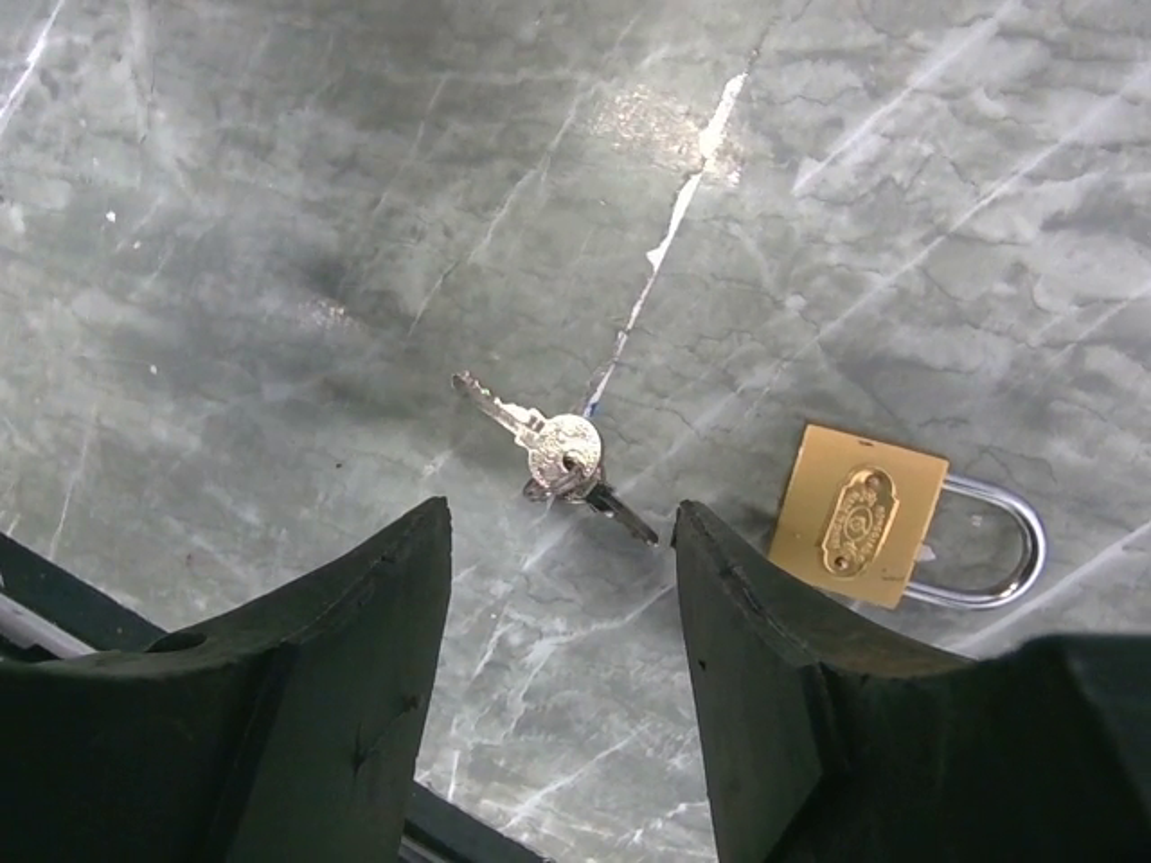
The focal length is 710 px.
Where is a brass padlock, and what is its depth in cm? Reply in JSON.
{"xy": [860, 498], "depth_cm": 15.5}
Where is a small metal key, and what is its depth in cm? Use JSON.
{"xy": [565, 448], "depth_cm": 18.2}
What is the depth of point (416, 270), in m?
0.182
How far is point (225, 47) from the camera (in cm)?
18.3
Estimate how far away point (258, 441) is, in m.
0.204
